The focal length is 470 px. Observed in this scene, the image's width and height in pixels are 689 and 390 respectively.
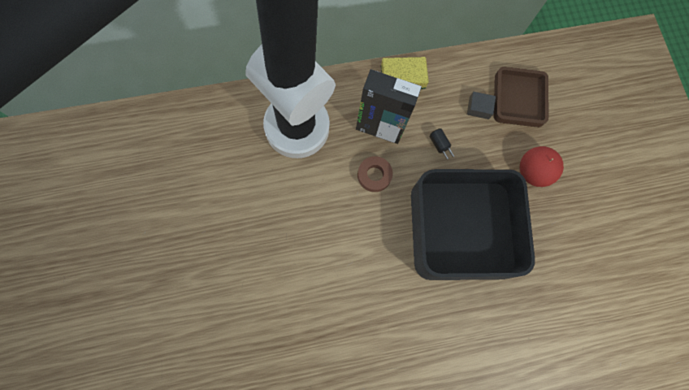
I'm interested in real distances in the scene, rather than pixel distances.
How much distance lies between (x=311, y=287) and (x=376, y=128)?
318 millimetres

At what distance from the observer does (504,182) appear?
894mm

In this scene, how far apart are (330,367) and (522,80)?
0.680m

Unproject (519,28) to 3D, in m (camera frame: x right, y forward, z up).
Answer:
(0.579, 1.559, 0.549)

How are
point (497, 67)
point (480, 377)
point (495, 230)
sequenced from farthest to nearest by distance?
point (497, 67), point (495, 230), point (480, 377)

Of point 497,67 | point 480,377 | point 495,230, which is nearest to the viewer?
point 480,377

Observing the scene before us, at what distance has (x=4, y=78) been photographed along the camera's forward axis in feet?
1.040

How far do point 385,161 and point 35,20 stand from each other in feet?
2.144

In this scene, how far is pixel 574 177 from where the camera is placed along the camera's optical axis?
92.7cm

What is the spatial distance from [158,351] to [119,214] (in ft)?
0.846

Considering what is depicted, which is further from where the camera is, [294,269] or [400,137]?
[400,137]

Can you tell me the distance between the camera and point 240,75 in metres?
1.488

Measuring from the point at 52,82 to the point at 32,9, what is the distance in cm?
120.6

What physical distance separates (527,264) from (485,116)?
0.304m

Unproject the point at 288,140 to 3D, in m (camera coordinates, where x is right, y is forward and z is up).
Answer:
(-0.104, 0.881, 0.102)

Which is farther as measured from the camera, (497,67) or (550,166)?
(497,67)

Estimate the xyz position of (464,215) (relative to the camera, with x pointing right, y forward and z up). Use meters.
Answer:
(0.227, 0.894, -0.039)

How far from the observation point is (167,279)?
2.768 feet

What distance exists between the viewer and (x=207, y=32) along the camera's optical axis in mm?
1247

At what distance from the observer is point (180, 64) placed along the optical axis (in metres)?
1.364

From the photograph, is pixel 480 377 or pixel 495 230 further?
pixel 495 230

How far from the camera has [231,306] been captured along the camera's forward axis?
32.97 inches

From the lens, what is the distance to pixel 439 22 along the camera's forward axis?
1.424 m
